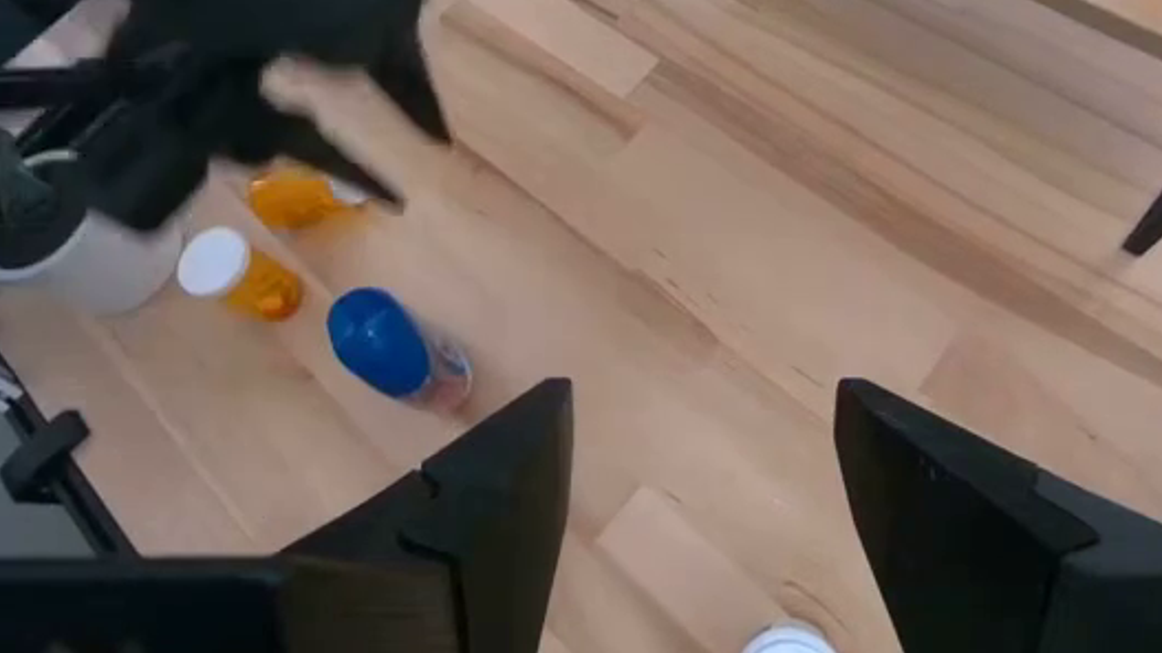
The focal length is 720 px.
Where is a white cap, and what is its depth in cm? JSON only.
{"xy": [212, 270], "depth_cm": 43.1}
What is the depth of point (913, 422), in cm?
8.7
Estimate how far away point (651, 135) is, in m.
0.490
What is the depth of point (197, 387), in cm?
48.1
